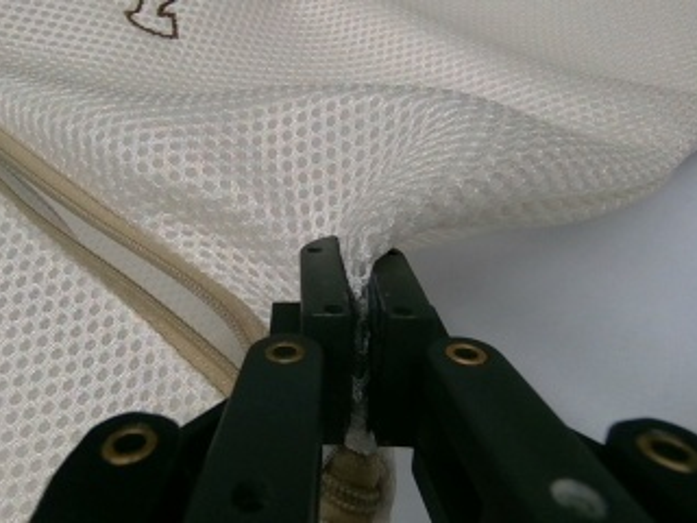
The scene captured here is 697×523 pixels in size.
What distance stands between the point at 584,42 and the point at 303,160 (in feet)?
0.578

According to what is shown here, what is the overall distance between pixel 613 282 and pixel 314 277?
0.127 meters

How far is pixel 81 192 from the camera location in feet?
0.412

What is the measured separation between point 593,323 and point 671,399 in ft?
0.098

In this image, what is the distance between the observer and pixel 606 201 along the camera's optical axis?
141 millimetres

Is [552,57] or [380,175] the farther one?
[552,57]

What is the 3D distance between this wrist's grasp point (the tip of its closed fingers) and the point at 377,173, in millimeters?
30

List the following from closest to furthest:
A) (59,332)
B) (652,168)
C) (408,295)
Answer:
(408,295), (59,332), (652,168)

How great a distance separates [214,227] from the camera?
0.120 m

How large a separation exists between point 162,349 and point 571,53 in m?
0.221

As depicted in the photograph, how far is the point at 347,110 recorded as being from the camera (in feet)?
0.401

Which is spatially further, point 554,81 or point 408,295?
point 554,81

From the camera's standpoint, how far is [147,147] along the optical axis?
120 millimetres

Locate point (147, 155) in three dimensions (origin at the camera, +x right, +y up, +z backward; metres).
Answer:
(-0.053, 0.028, -0.120)

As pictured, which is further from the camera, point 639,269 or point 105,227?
point 639,269

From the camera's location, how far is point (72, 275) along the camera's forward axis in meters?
0.117

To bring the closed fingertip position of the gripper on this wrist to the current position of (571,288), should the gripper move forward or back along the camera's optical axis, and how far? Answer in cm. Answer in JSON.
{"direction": "forward", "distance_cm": 5.9}

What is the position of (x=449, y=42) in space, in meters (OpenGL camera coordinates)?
(0.043, 0.095, -0.209)

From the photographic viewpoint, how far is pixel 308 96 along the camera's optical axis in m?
0.124

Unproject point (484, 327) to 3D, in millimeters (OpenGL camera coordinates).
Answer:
(46, -23, -166)

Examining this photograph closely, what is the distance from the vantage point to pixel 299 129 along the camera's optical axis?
0.405ft

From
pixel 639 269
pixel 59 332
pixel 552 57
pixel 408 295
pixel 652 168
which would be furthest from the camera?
pixel 552 57

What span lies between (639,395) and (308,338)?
0.416ft

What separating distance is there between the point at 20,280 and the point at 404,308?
4.01 inches

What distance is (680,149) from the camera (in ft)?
0.576

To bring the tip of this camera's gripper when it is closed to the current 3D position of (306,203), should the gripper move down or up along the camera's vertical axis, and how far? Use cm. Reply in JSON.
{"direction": "up", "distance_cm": 2.1}

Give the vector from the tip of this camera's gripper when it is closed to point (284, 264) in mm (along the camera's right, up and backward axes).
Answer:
(-14, 6, -2)
